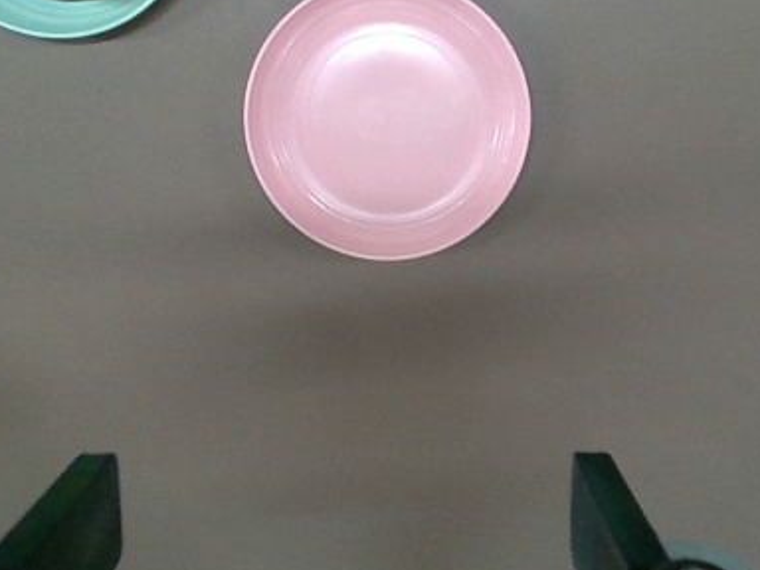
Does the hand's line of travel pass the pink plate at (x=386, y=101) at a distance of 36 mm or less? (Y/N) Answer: N
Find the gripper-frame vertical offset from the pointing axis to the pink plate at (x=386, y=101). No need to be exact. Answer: The up/down offset of the pink plate at (x=386, y=101) from the tool axis, in the end effector's frame, is 0.08 m up.
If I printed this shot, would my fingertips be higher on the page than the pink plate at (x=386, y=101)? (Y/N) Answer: N.
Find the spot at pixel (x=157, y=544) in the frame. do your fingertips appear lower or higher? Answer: The fingertips are higher in the frame.
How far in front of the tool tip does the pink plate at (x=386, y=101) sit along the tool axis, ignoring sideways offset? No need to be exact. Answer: Measured along the approach axis, the fingertips are short of the pink plate at (x=386, y=101) by 0.39 m.
